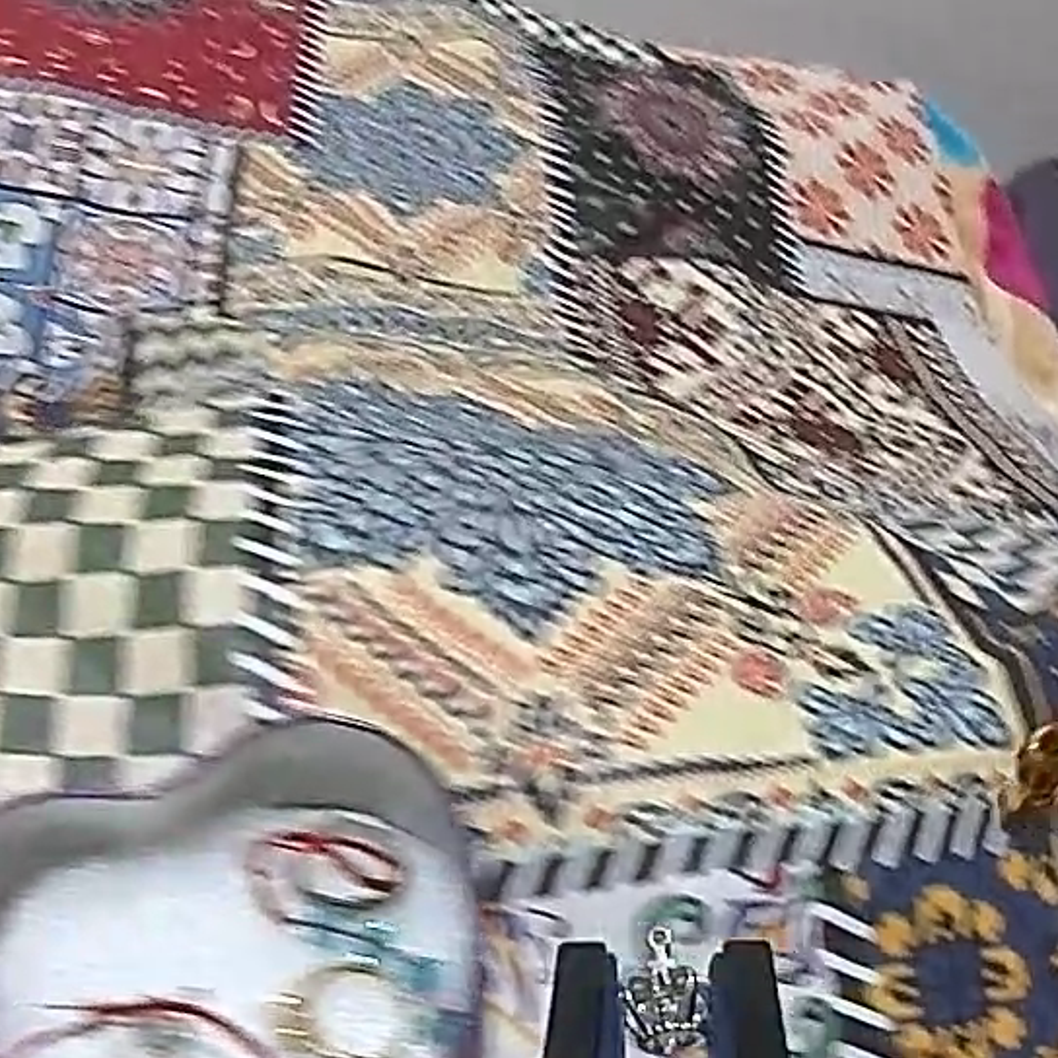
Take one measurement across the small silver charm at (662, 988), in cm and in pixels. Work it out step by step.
Physical size ≈ 2.7 cm
Opposite edges: (659, 924), (667, 1056)
Size in the image = √((667 − 659)² + (1056 − 924)²) = 132 px
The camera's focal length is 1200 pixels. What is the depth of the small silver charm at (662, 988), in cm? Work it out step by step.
Distance = focal length × physical size / size in the image = 1200 × 2.7 / 132 = 24.5 cm
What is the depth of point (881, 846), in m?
0.258
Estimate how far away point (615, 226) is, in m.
0.602
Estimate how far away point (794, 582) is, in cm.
31.2
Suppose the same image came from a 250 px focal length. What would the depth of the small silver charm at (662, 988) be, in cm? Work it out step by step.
Distance = focal length × physical size / size in the image = 250 × 2.7 / 132 = 5.1 cm
